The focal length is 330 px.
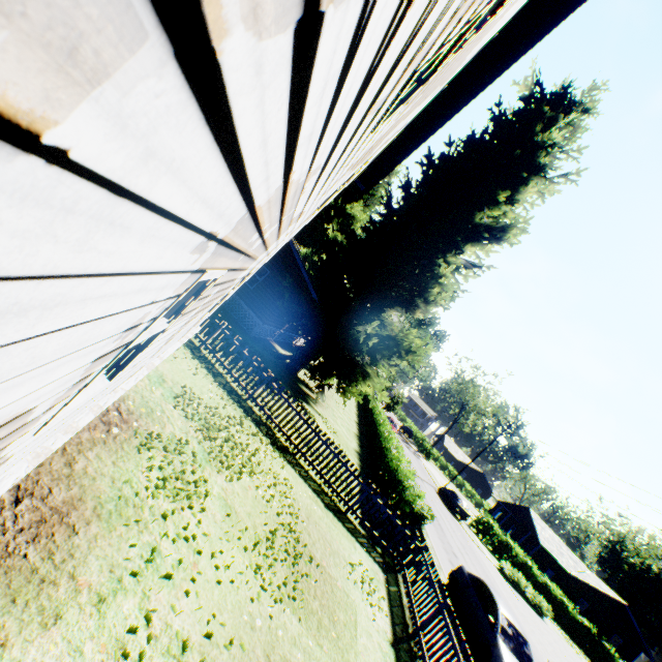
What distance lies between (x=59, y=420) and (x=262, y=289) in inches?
708

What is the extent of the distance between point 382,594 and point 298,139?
10838mm

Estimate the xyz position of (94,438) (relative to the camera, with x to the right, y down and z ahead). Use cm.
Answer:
(-368, 167, 515)

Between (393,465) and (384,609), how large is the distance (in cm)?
871

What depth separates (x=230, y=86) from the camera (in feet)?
2.01

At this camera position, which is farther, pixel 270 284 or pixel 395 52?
pixel 270 284

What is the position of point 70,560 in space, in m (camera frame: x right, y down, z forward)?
(-2.87, 2.53, 3.65)

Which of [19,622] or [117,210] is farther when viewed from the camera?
[19,622]

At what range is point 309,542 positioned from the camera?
7840 mm

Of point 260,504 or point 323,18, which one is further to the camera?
point 260,504

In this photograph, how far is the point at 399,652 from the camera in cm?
739

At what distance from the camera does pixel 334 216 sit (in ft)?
107

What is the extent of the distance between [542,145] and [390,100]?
2192cm

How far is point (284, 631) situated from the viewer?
5266 millimetres

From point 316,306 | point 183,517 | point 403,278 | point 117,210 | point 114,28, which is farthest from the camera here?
point 316,306

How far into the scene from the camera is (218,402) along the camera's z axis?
9453mm

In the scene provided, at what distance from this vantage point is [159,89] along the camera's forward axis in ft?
1.57

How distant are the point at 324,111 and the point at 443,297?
1919cm

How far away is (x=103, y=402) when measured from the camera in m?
4.32

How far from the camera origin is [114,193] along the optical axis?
606 mm

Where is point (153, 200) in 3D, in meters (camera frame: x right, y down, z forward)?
(-0.40, -0.30, 0.75)

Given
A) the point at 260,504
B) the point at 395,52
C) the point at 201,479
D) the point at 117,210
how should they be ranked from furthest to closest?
1. the point at 260,504
2. the point at 201,479
3. the point at 395,52
4. the point at 117,210

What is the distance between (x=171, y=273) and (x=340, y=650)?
7.53m
